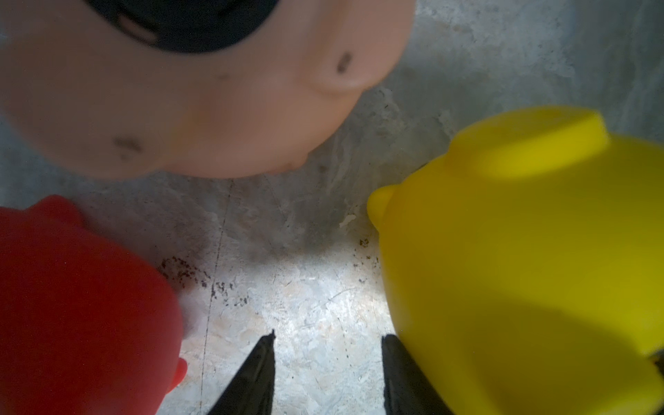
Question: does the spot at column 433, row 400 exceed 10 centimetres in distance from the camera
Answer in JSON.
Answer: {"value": false}

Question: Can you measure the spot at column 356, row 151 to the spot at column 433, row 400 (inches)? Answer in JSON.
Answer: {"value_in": 4.4}

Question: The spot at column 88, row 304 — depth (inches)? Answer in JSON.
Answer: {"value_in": 3.0}

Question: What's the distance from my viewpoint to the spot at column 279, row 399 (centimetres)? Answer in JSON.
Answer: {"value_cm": 15.7}

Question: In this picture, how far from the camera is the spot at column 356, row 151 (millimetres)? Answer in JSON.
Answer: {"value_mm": 140}

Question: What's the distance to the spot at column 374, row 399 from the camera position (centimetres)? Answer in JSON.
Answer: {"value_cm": 16.1}

